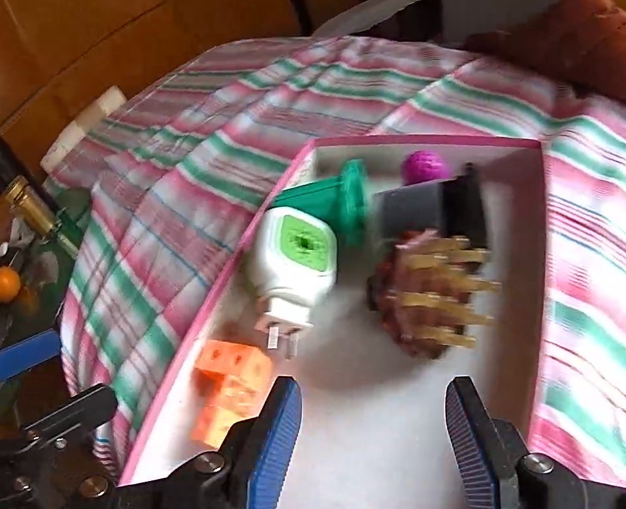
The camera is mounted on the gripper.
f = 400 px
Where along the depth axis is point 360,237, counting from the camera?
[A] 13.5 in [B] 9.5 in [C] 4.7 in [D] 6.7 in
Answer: [B]
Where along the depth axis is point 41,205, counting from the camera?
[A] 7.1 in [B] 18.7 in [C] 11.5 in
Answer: [B]
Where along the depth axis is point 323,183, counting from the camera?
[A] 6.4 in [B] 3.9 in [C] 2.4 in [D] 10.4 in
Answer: [D]
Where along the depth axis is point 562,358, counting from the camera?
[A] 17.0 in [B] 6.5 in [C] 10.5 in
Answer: [B]
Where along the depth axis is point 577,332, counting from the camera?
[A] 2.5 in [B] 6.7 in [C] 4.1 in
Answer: [B]
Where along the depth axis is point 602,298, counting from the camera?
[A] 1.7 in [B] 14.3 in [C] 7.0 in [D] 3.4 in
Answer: [C]
